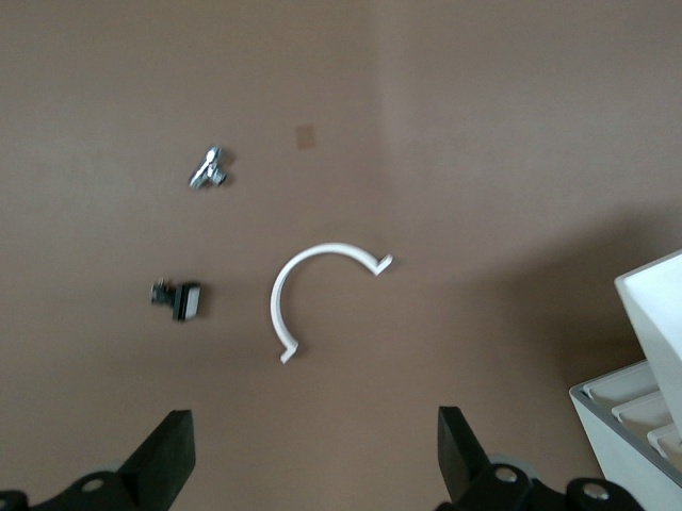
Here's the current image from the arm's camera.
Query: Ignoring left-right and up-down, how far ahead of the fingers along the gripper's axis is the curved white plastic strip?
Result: 37.7 cm
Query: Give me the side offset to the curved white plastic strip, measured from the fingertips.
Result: right 1.0 cm
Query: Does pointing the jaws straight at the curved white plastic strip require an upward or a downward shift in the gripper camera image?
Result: up
